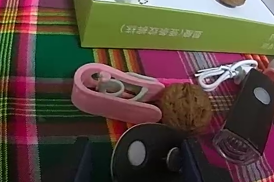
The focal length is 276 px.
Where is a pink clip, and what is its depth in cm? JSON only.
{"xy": [112, 95], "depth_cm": 13.7}
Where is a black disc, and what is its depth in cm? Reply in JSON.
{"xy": [151, 173], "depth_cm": 11.1}
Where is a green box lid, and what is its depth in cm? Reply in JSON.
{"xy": [182, 39], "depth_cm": 18.6}
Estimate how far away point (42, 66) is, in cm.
15.3
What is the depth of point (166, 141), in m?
0.116
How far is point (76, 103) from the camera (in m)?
0.140
